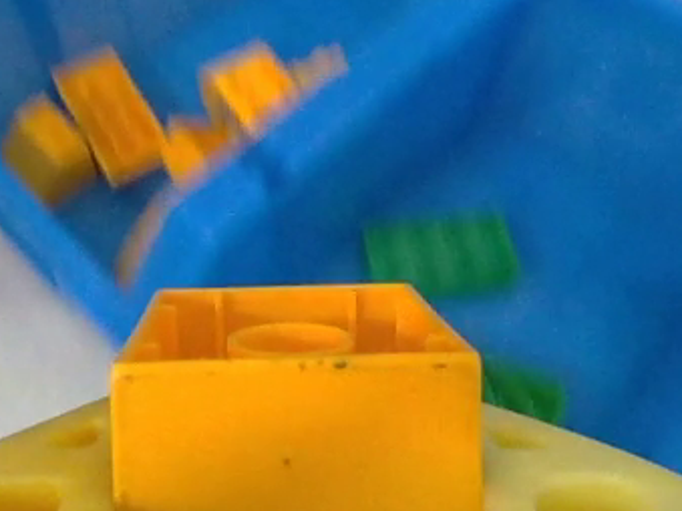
Q: left or right: which way does the green lego at (455, 254) go to reach the yellow brick at (298, 465)?
1. left
2. right
A: 1
Q: For the green lego at (455, 254) to reach the yellow brick at (298, 465), which depth direction relative to the camera is needed: farther or closer?
1. farther
2. closer
A: 2
Q: If the gripper fingers can only open to 0.02 m, is the green lego at (455, 254) too wide to fit between them?
1. No
2. Yes
A: 2
